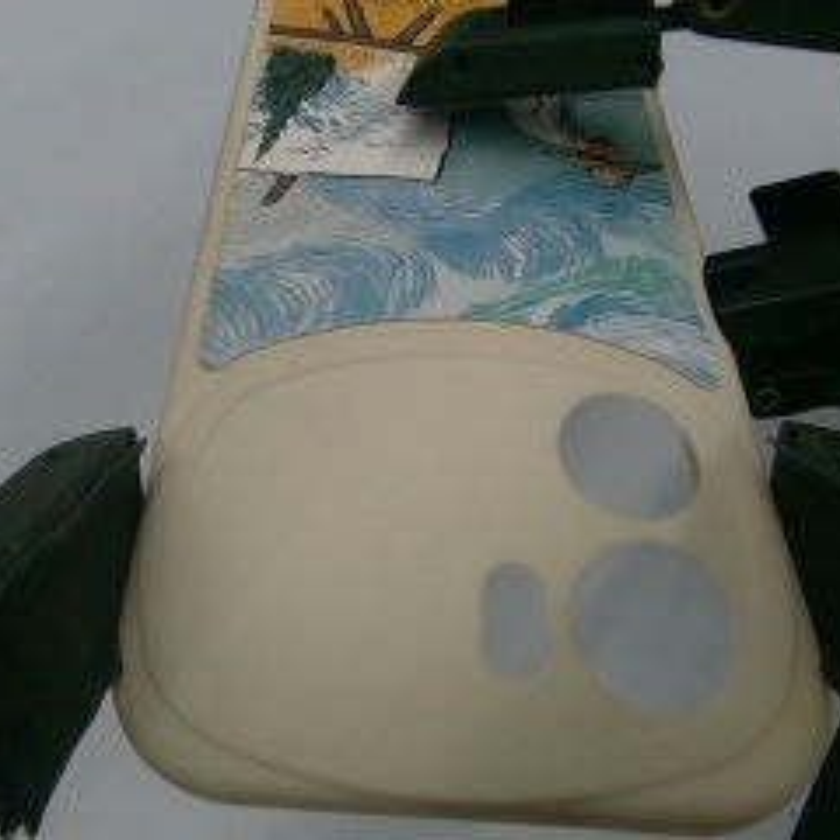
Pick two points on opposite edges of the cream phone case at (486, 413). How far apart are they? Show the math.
Actual span ≈ 7.0 cm
Edge pixels: (172, 392), (751, 431)
Span in the image = √((751 − 172)² + (431 − 392)²) = 580 px
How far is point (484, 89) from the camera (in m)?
0.106
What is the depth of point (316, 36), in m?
0.138
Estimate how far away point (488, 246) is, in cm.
10.3
